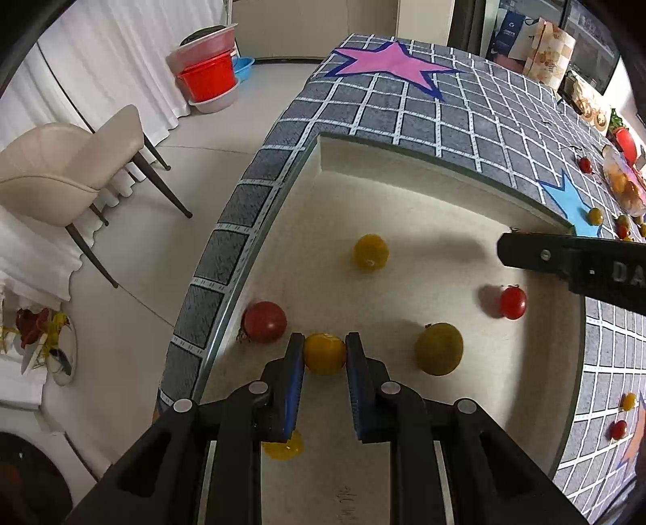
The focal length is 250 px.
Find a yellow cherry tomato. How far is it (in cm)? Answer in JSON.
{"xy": [324, 353], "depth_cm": 10.9}
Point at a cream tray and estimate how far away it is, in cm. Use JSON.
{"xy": [403, 209], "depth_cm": 15.9}
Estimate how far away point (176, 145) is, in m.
1.03
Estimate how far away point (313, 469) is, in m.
0.10
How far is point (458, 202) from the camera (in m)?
0.16
